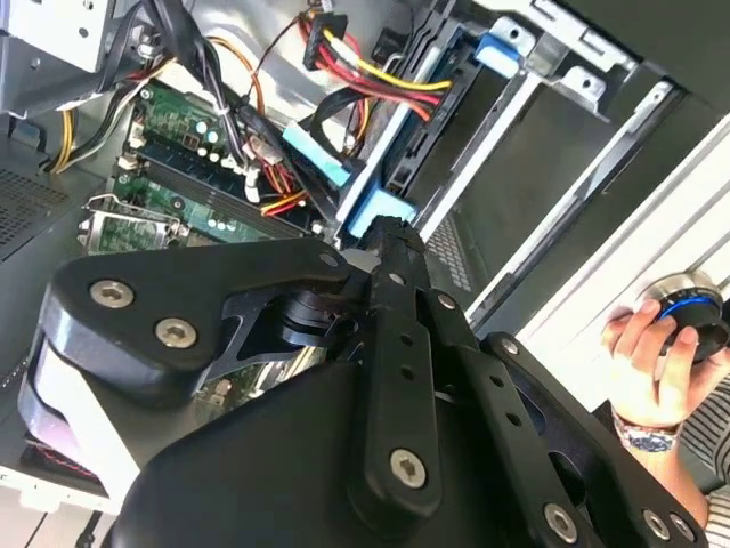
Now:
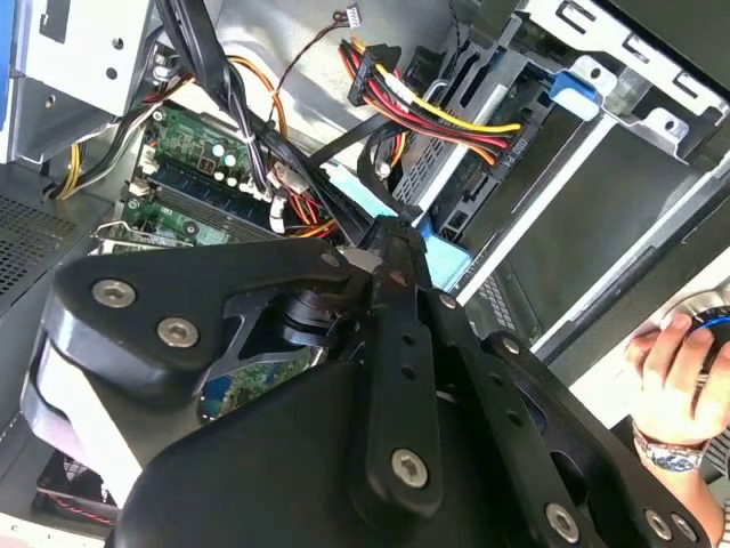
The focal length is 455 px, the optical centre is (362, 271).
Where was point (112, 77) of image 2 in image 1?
[84, 35]
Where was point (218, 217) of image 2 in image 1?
[202, 192]
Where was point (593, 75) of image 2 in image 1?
[512, 36]
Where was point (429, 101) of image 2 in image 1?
[385, 71]
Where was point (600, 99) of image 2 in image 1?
[522, 59]
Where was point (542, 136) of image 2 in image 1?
[474, 95]
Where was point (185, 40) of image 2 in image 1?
[157, 10]
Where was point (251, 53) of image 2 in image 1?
[231, 35]
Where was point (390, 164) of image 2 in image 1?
[356, 136]
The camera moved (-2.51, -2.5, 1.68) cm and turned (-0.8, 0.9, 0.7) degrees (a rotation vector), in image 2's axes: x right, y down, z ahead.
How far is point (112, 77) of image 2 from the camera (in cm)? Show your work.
Match in image 1: (84, 35)
Lens distortion: small
Corrected for the turn = (84, 35) rotated by (0.8, -0.9, -0.7) degrees = (69, 28)
Disparity in y = 28 - 77 = -49 px
Pixels from centre = 28 - 271 = -243 px
Depth = (focal length * move down - pixels from centre * move ahead) / disparity = (455 * (-2.5) - (-243) * 1.68) / (-49) = (-1137.5 - (-408.24)) / (-49) = -729.26 / (-49) = 14.9 cm
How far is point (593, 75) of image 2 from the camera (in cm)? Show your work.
Match in image 1: (512, 36)
Lens distortion: small
Corrected for the turn = (512, 36) rotated by (0.8, -0.9, -0.7) degrees = (502, 27)
Disparity in x = 502 - 593 = -91 px
Pixels from centre = 502 - 362 = 140 px
Depth = (focal length * move right - pixels from centre * move ahead) / disparity = (455 * (-2.51) - 140 * 1.68) / (-91) = (-1142.05 - 235.2) / (-91) = -1377.25 / (-91) = 15.1 cm
